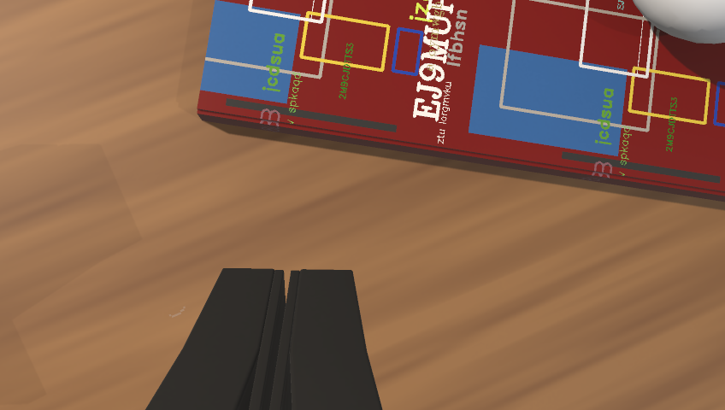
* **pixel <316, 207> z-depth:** 17.5 centimetres
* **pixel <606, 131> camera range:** 17.3 centimetres
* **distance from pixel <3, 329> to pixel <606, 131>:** 15.8 centimetres
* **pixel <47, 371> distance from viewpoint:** 16.6 centimetres
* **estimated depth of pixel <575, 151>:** 17.2 centimetres
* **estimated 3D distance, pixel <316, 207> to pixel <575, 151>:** 6.7 centimetres
